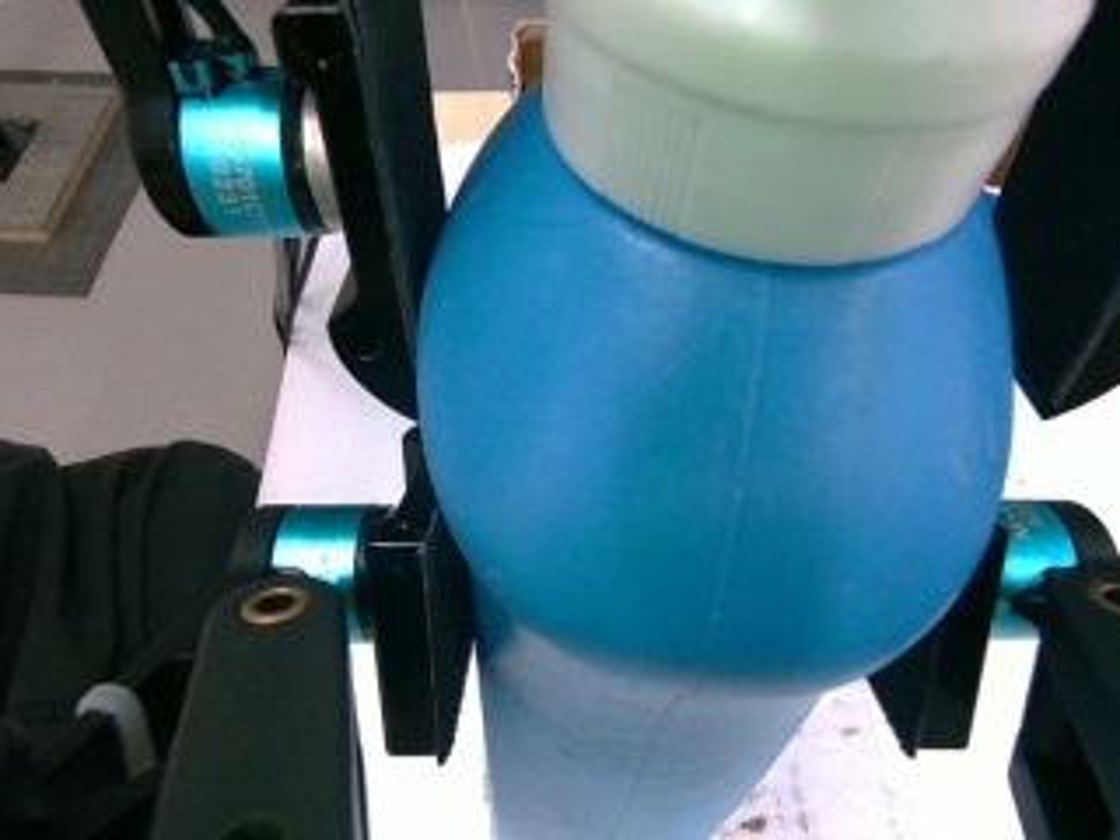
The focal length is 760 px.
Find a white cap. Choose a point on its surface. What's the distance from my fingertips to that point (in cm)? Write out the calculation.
Where the fingertips would meet: pixel (629, 463), depth: about 11.2 cm
White cap: pixel (789, 127), depth: about 3.9 cm
Forward = object depth - fingertip depth = 3.9 - 11.2 = -7.3 cm
Right of the fingertips: about 0.2 cm
Down from the fingertips: about -2.2 cm
Total distance = sqrt(forward^2 + right^2 + down^2) = sqrt((-7.3)^2 + 0.2^2 + (-2.2)^2) = 7.6 cm
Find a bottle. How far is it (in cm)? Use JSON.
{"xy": [715, 358], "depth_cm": 4.8}
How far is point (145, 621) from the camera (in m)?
0.395
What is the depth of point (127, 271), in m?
1.411
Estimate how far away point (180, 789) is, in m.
0.044
